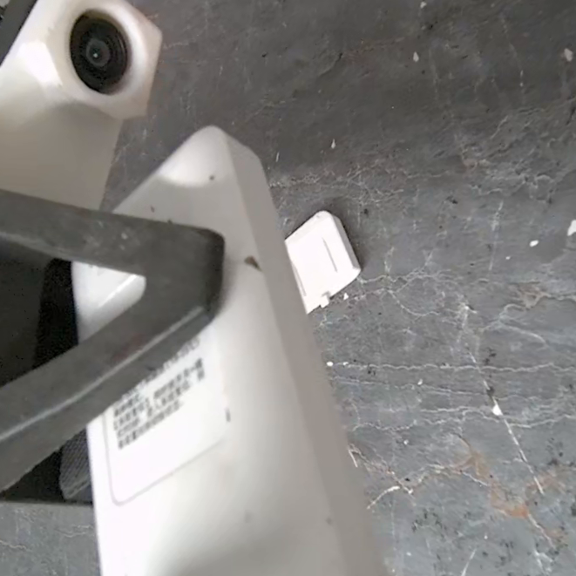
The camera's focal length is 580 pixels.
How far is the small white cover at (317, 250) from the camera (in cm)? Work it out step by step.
Actual size: about 4.0 cm
Edges: (305, 220), (336, 294)
Size in the image = sqrt((336 - 305)^2 + (294 - 220)^2) = 80 px
Distance = focal length * actual size / size in the image = 580 * 4.0 / 80 = 29.0 cm
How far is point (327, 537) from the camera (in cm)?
8.3
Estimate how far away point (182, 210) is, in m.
0.120
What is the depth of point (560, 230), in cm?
24.4
